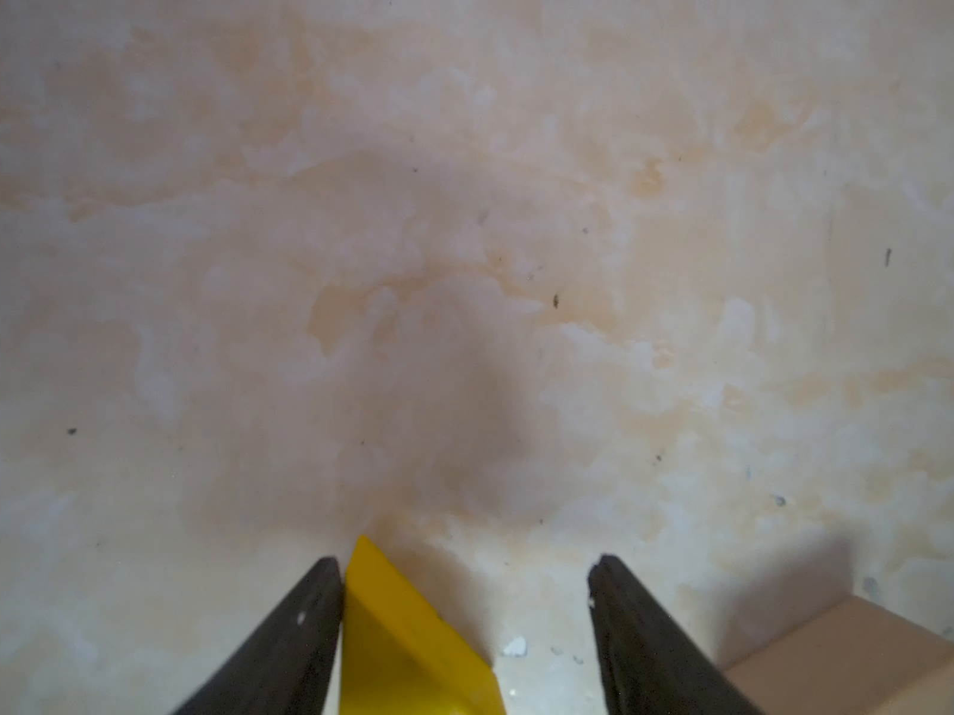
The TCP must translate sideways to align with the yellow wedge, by 0.012m left.
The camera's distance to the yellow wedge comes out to 0.091m.
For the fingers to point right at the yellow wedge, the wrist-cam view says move down.
